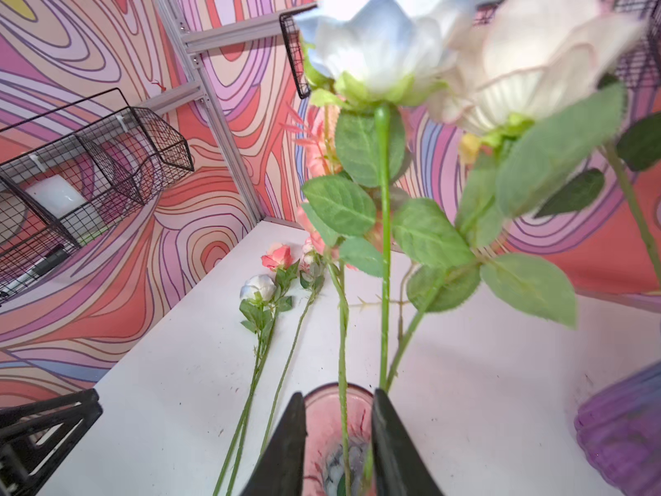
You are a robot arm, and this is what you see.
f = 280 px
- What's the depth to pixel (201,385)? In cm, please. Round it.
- Its depth is about 53cm.
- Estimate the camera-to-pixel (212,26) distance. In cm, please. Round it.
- Pixel (212,26) sits about 60cm away.
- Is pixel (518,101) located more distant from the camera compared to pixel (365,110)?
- No
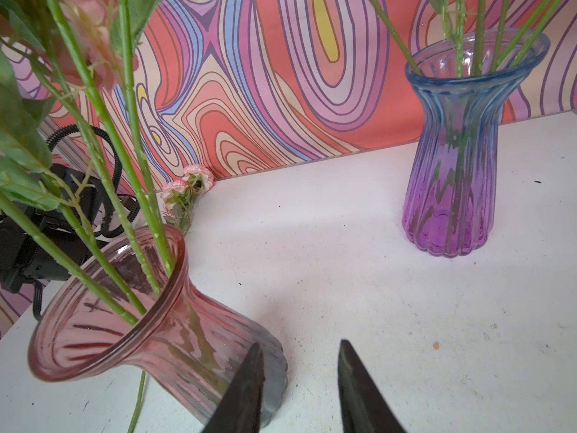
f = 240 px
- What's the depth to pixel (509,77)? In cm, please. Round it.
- Its depth is about 17cm.
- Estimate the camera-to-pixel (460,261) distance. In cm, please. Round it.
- Pixel (460,261) sits about 31cm away.
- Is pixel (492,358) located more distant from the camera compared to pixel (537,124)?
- No
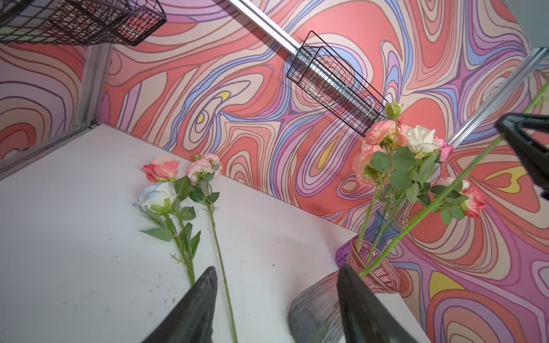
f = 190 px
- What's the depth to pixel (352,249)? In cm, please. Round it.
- Its depth is about 33cm.
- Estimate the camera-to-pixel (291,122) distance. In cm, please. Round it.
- Pixel (291,122) sits about 70cm away.
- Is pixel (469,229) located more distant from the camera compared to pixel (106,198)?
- Yes
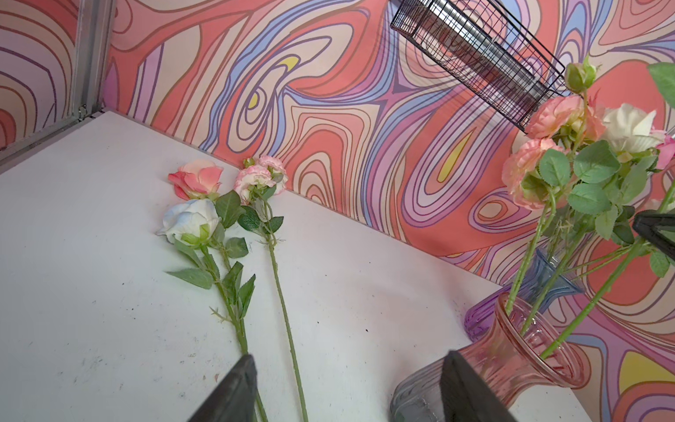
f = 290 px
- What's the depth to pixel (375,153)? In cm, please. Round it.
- Its depth is about 70cm.
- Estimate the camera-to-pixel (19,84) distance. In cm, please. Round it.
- Pixel (19,84) sits about 43cm away.
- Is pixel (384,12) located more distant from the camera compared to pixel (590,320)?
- No
